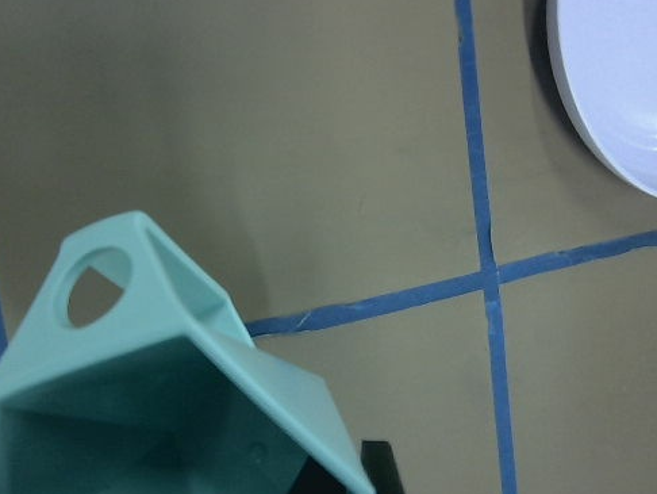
What's the distance to the surface at (230, 213) from the camera position? Roughly is fine.
Answer:
30 centimetres.
is the surface at (4, 56) further away than 20 centimetres from cam
(yes/no)
Answer:
Yes.
In this picture, how far from the camera is the surface at (111, 122)? Roughly is fine.
Answer:
28 centimetres.
Is the surface at (644, 106) nearer the camera than the surface at (277, 408), or is it the reverse?
Answer:
The surface at (277, 408).
Tell me: the surface at (561, 278) or the surface at (145, 16), which is nearer the camera?
Answer:
The surface at (145, 16).
